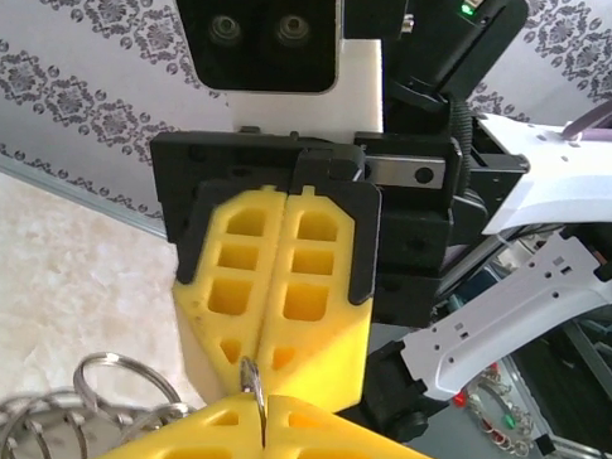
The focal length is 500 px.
### Under 0.11m from the camera, the spot at pixel [274, 105]?
no

### Could you estimate how far the spot at pixel [302, 77] is from the camera, in metres?
0.139m

### Compare the depth of the spot at pixel [408, 225] and the spot at pixel [492, 153]; which is closer to the camera?
the spot at pixel [408, 225]

### How far does the spot at pixel [120, 40] lie from the point of view of this shot, in metres?
0.565m

### which is nearer, the spot at pixel [188, 327] or the spot at pixel [574, 160]
the spot at pixel [188, 327]

### I'm wondering how far the spot at pixel [492, 153] is from the spot at pixel [188, 327]. (in metres)
0.230m

